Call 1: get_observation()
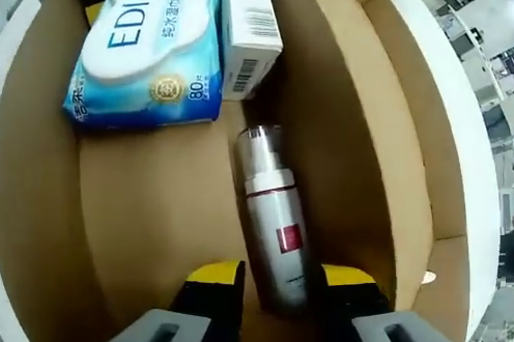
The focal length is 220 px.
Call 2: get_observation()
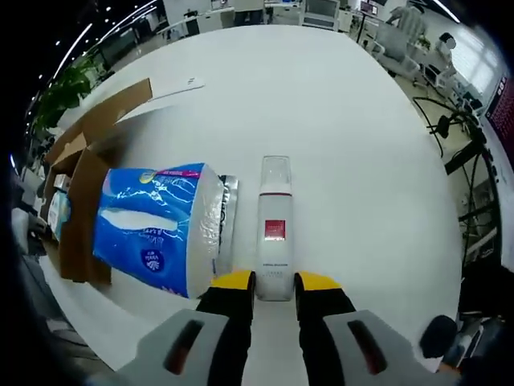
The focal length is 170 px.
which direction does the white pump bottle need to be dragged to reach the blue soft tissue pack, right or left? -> left
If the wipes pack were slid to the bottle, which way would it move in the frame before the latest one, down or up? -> down
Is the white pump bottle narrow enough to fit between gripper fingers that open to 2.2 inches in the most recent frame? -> yep
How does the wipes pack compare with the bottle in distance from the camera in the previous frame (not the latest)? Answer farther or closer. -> closer
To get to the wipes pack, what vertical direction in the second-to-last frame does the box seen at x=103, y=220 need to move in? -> up
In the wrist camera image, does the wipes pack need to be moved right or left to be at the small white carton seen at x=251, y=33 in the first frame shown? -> right
